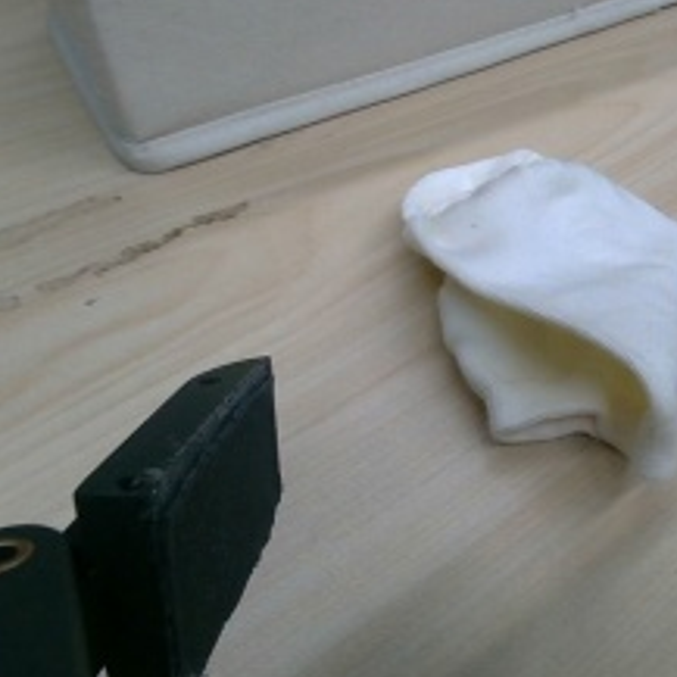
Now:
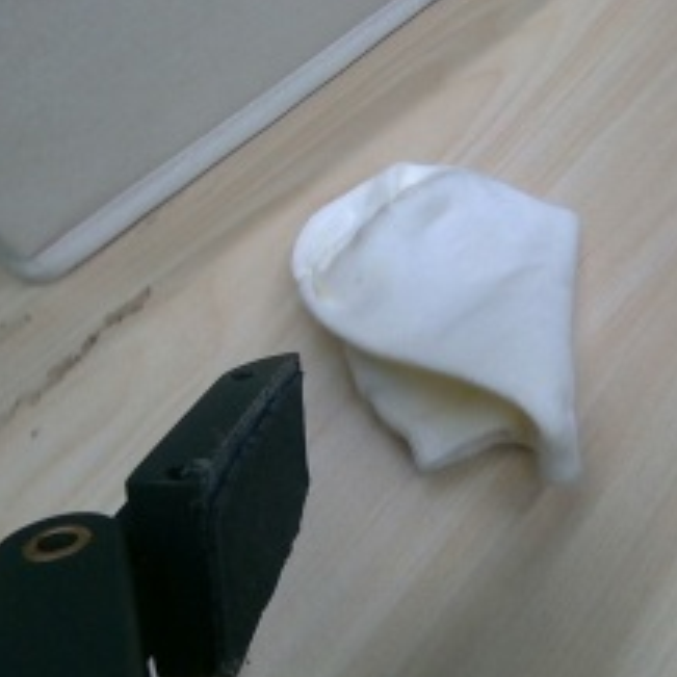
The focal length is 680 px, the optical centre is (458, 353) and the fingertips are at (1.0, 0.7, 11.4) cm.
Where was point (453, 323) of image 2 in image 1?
[568, 286]
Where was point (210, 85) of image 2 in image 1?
[363, 33]
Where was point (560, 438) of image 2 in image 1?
[670, 419]
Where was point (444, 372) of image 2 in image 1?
[554, 322]
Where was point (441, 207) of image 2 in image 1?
[569, 187]
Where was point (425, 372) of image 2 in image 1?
[530, 323]
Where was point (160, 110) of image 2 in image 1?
[311, 39]
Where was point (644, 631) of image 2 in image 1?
out of view
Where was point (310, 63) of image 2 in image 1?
[458, 50]
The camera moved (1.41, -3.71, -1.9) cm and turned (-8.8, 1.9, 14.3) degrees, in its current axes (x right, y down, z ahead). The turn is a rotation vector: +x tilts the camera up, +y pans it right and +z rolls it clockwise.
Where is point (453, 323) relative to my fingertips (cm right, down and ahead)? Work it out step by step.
In image 1: (568, 286)
Lens distortion: small
With the camera's turn undone = (568, 286) rotated by (8.8, -1.9, -14.3) degrees = (514, 156)
Parallax in y = 156 - 323 = -167 px
Pixels from centre = 156 - 353 = -197 px
Depth = (focal length · move down - pixels from centre · move ahead) / parallax = (680 · (-3.71) - (-197) · (-1.9)) / (-167) = (-2522.8 - 374.3) / (-167) = -2897.1 / (-167) = 17.3 cm
Right of the camera = (x - centre x) · depth / focal length = (453 - 458) · 17.3 / 680 = -0.1 cm
Down from the camera = (y - centre y) · depth / focal length = (323 - 353) · 17.3 / 680 = -0.8 cm
From the fingertips = (right, down, depth) - fingertips = (-0.1, -0.8, 17.3) - (1.0, 0.7, 11.4) = (-1.1, -1.5, 5.9) cm
Between the fingers? no
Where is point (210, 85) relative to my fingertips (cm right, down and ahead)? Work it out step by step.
In image 1: (363, 33)
Lens distortion: small
With the camera's turn undone = (363, 33) rotated by (8.8, -1.9, -14.3) degrees = (233, -67)
Parallax in y = -67 - 85 = -152 px
Pixels from centre = -67 - 353 = -420 px
Depth = (focal length · move down - pixels from centre · move ahead) / parallax = (680 · (-3.71) - (-420) · (-1.9)) / (-152) = (-2522.8 - 798) / (-152) = -3320.8 / (-152) = 21.8 cm
Right of the camera = (x - centre x) · depth / focal length = (210 - 458) · 21.8 / 680 = -8.0 cm
Down from the camera = (y - centre y) · depth / focal length = (85 - 353) · 21.8 / 680 = -8.6 cm
From the fingertips = (right, down, depth) - fingertips = (-8.0, -8.6, 21.8) - (1.0, 0.7, 11.4) = (-9.0, -9.3, 10.4) cm
Between the fingers? no
